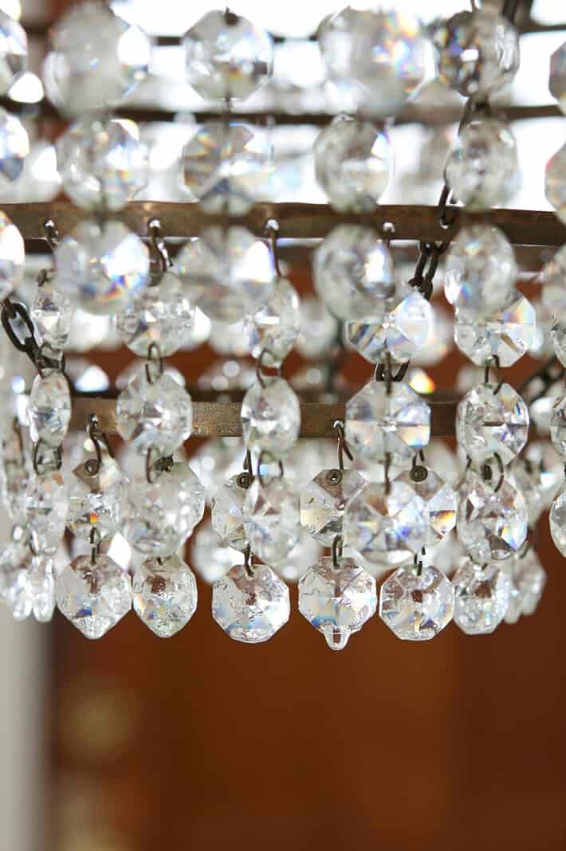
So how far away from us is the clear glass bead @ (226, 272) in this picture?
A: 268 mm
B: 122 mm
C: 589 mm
A
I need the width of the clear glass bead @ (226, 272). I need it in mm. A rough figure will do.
15 mm
